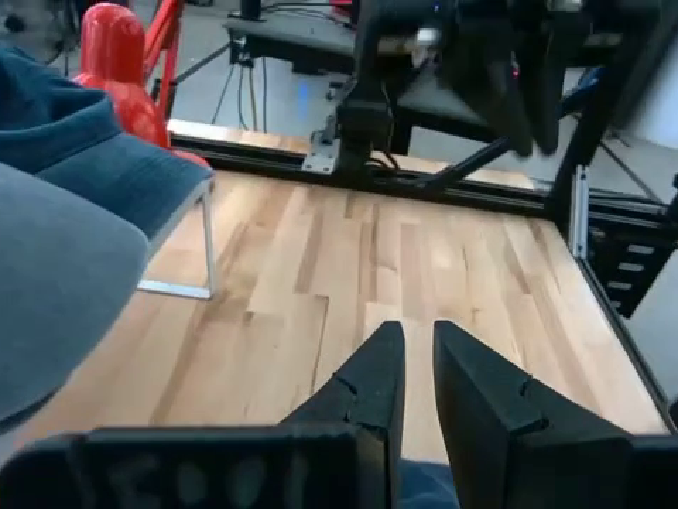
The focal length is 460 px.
Prompt: Report the depth value at the spot at pixel x=341, y=159. Use a full sentence.
Response: Measured from the camera, the spot at pixel x=341, y=159 is 0.785 meters away.

Prompt: in the picture how much farther away the spot at pixel x=290, y=225 is than the spot at pixel x=147, y=231
Use a full sentence.
Response: The depth gap between the spot at pixel x=147, y=231 and the farther spot at pixel x=290, y=225 is 0.361 meters.

Prompt: Compute the depth of the spot at pixel x=233, y=416 in camera coordinates. Use a full sentence.
Response: Relative to the camera, the spot at pixel x=233, y=416 sits at a depth of 0.429 meters.

